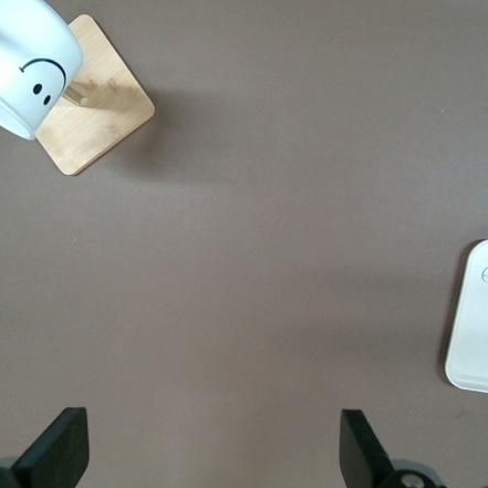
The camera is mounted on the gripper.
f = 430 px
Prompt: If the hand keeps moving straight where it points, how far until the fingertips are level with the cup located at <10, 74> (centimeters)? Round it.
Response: 17 cm

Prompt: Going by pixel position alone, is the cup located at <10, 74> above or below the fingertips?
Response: above

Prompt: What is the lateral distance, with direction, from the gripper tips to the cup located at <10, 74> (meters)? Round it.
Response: left by 0.16 m

